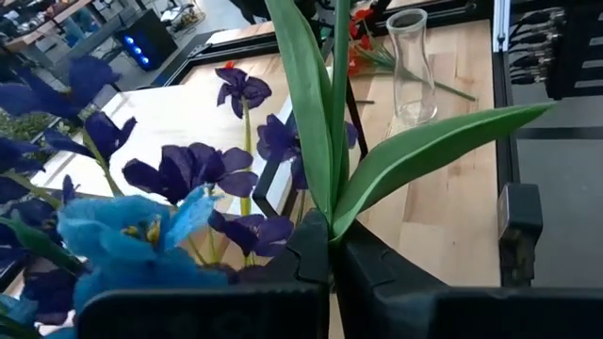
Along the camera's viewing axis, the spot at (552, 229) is 109.6 centimetres out.
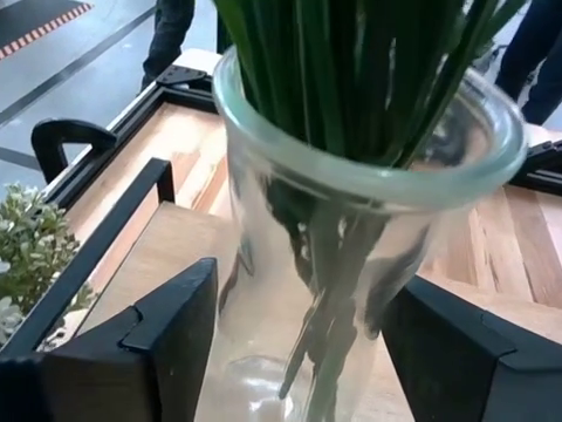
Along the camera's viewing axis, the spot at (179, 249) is 19.7 centimetres out.
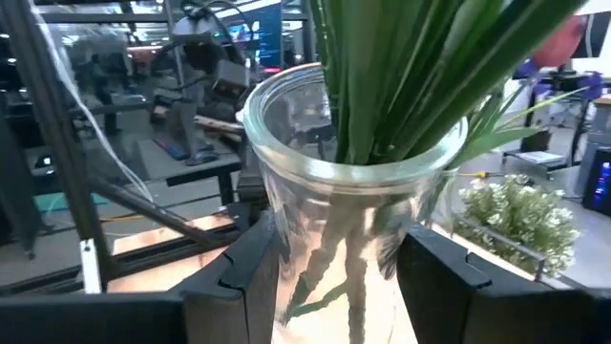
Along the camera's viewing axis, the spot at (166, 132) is 42.5 centimetres out.
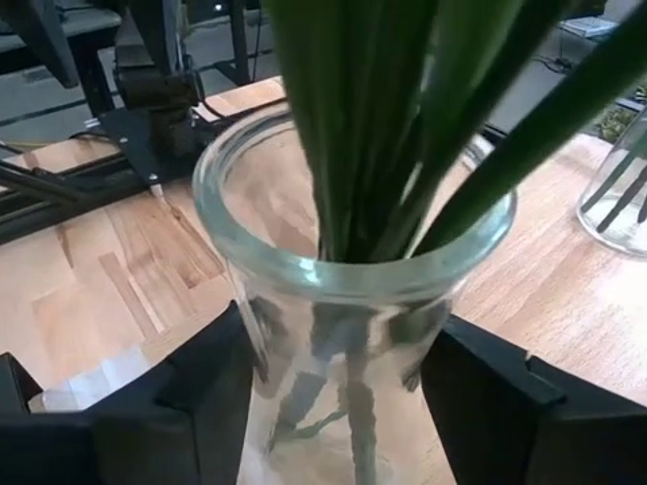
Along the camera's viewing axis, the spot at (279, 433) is 9.9 centimetres out.
